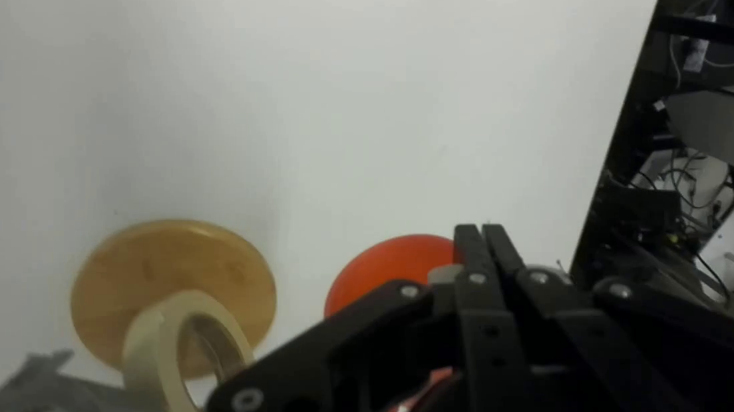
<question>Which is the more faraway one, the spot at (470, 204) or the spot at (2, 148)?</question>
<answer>The spot at (470, 204)</answer>
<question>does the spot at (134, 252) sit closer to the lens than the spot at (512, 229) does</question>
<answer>Yes</answer>
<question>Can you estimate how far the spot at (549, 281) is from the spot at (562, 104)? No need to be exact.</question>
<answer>34 centimetres</answer>
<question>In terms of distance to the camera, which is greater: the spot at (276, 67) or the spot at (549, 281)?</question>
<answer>The spot at (276, 67)</answer>
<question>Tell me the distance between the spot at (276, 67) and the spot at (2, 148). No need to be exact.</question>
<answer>20 centimetres</answer>
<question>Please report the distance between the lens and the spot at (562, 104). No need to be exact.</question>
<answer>43 centimetres</answer>
